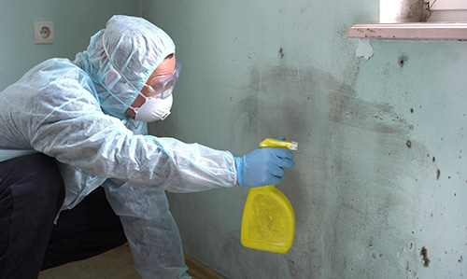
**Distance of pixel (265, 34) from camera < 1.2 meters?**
no

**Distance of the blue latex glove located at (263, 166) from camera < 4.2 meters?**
yes

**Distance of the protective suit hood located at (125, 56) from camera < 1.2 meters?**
no

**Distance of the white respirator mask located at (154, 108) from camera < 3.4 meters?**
yes

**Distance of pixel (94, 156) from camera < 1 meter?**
no

